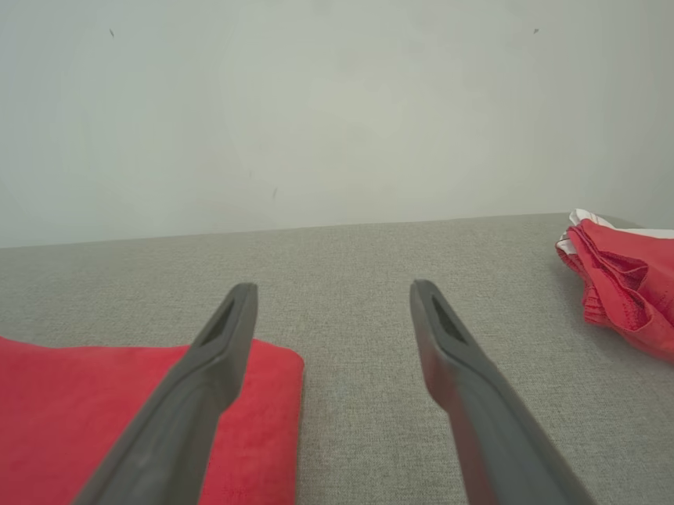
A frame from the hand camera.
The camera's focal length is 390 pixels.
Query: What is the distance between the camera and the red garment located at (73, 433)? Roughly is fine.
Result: 0.18 metres
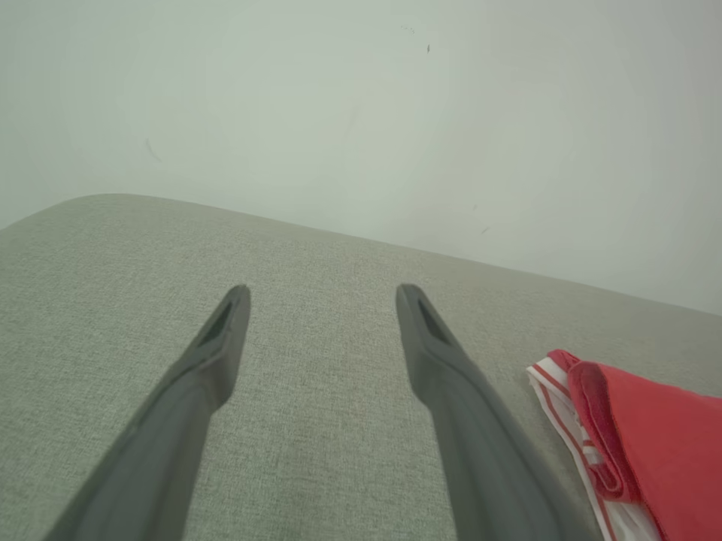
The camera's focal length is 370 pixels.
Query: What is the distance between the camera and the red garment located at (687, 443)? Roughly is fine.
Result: 0.22 metres
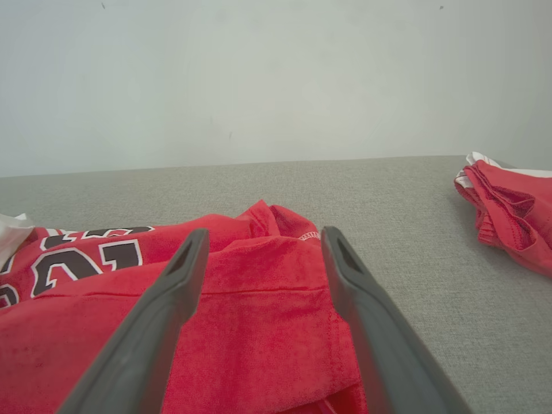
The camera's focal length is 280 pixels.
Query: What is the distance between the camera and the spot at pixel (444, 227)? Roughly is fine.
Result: 0.27 metres
